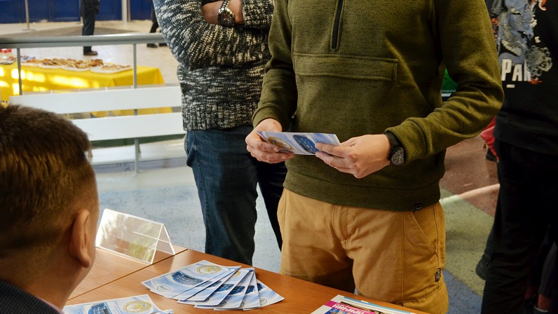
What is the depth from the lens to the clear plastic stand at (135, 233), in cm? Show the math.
Edges: (97, 231), (176, 252)
Real size parallel to the image plane ≈ 22.0 cm
Apparent size = √((176 − 97)² + (252 − 231)²) = 82 px
Focal length ≈ 710 px
Depth = focal length × real size / apparent size = 710 × 22.0 / 82 = 190.5 cm
